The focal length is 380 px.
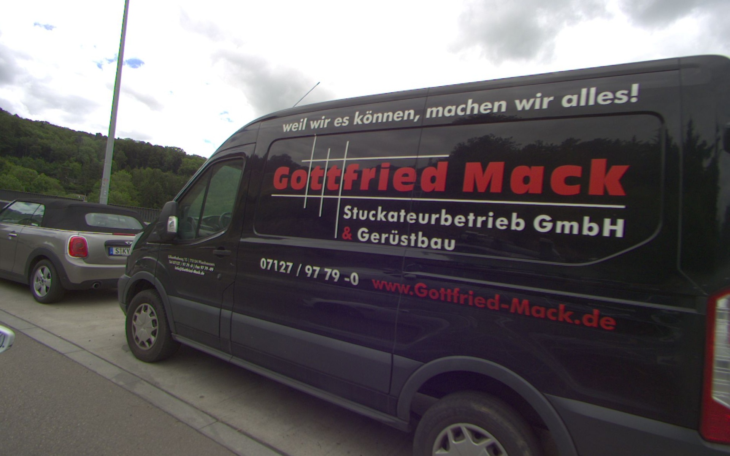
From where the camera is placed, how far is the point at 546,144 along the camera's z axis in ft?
6.33

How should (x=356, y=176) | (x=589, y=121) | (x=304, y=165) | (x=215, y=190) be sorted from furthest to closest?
(x=215, y=190) > (x=304, y=165) > (x=356, y=176) > (x=589, y=121)

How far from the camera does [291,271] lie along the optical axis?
2.72 meters

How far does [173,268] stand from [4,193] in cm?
1603

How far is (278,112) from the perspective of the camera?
9.60ft

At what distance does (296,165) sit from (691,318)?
2364mm

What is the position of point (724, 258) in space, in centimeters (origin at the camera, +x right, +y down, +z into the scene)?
(147, 8, 154)

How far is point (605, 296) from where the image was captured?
1.73 metres

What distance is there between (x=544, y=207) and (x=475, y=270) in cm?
46

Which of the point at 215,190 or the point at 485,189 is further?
the point at 215,190

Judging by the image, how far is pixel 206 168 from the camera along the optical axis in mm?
3433

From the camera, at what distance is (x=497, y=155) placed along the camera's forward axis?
204cm

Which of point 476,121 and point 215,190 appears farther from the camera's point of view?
point 215,190

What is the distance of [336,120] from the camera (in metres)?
2.65

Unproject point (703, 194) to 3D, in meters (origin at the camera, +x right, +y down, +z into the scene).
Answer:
(1.46, -0.18, 1.63)

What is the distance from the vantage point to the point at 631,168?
1.75 meters

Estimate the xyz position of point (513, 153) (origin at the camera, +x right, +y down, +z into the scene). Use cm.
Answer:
(78, -44, 201)

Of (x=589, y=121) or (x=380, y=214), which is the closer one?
(x=589, y=121)

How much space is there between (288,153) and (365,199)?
81 cm

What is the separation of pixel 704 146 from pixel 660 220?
33 cm

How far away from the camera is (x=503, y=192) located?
202 cm

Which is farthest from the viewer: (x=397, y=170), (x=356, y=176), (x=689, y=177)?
(x=356, y=176)

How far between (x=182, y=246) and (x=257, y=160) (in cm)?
116
